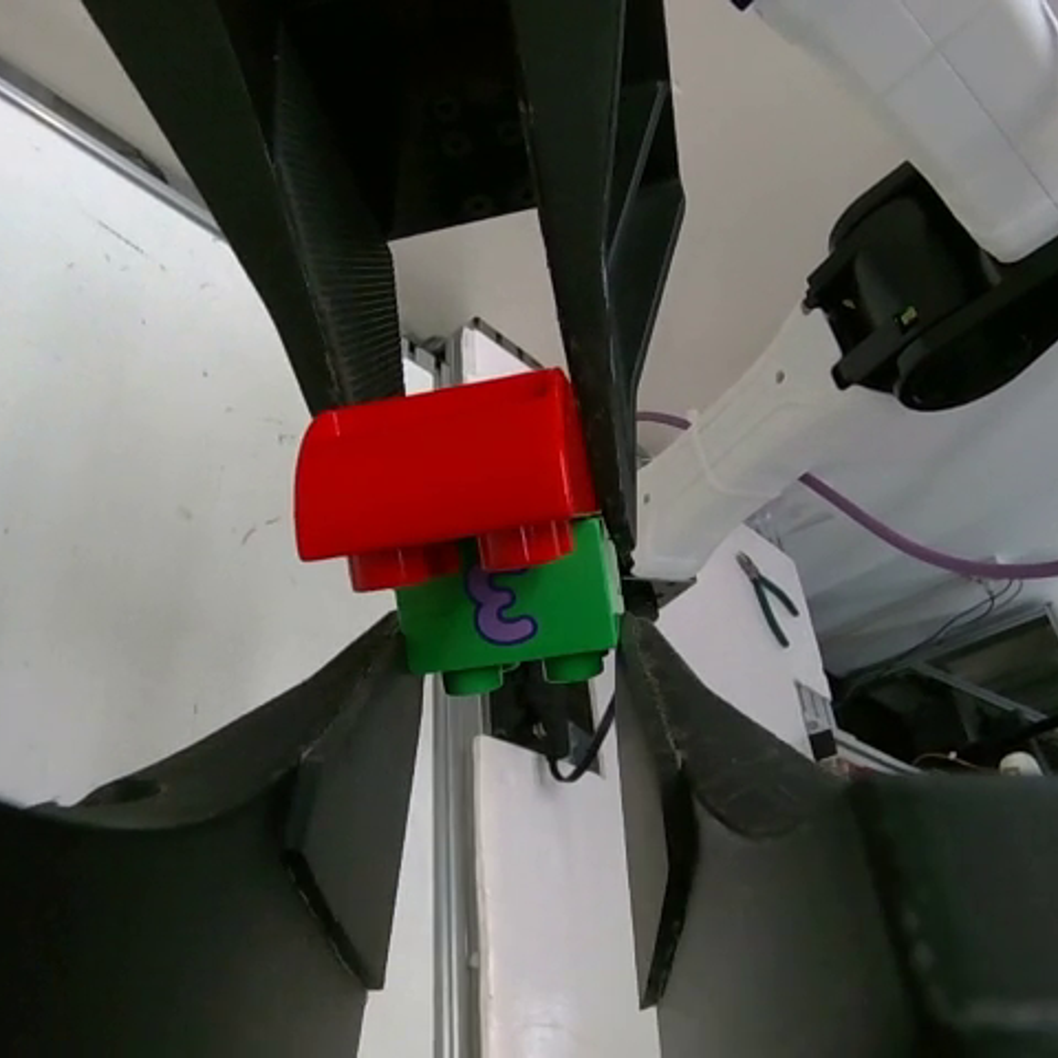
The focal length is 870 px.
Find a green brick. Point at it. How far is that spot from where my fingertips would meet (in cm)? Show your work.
Where the fingertips would meet: at (516, 635), depth ≈ 14.9 cm
Green brick: at (556, 622), depth ≈ 12.3 cm
Ahead = object depth - fingertip depth = 12.3 - 14.9 = -2.6 cm
Right of the fingertips ≈ 0.7 cm
Down from the fingertips ≈ -0.5 cm
Total distance = √(ahead² + right² + down²) = √((-2.6)² + 0.7² + (-0.5)²) = 2.7 cm
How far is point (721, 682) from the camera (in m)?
0.863
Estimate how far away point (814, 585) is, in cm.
134.7
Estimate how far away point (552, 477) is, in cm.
9.5
